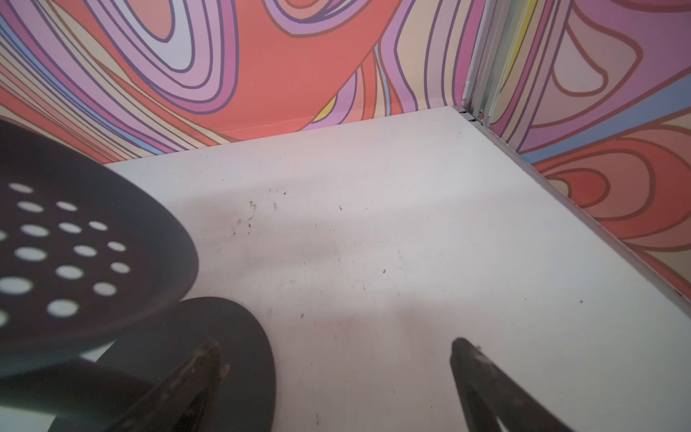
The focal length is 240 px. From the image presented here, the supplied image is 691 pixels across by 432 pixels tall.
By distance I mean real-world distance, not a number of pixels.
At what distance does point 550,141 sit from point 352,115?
0.282 meters

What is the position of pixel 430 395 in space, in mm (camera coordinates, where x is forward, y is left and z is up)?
(145, -58, -101)

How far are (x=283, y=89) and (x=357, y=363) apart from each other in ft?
1.224

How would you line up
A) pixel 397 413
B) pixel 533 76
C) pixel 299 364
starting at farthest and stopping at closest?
pixel 533 76
pixel 299 364
pixel 397 413

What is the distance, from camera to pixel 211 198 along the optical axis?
302mm

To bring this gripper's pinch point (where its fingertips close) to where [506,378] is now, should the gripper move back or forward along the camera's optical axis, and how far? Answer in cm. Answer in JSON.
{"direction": "back", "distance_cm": 2.4}

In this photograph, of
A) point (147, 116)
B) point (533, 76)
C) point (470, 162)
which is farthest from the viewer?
point (147, 116)

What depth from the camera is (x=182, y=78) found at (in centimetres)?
36.8

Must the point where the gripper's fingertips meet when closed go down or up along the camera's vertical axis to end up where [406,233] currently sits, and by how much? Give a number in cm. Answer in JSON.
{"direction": "up", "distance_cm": 3.4}

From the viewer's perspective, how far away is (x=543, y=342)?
6.16 inches

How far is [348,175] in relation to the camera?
0.302 m

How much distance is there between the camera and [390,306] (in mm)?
184

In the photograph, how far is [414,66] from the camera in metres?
0.383

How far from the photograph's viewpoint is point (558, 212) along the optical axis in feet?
0.741

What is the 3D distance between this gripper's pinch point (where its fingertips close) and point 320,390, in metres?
0.079

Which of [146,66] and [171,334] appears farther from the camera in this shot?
[146,66]

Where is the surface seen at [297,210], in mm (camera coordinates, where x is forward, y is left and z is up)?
(269, 41, 5)

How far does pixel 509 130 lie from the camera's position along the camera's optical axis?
379mm

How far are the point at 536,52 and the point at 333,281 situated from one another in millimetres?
380

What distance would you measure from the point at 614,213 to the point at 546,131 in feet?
0.399

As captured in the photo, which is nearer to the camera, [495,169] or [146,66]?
[495,169]

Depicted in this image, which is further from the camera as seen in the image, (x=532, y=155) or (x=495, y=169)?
(x=532, y=155)

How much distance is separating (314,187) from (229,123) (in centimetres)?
22.8

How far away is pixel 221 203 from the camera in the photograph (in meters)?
0.294

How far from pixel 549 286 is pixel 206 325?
26.0 centimetres

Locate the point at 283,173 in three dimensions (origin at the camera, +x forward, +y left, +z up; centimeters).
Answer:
(32.0, 6.7, 5.1)

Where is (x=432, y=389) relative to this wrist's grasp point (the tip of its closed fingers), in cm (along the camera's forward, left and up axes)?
(5.2, -5.9, -4.8)
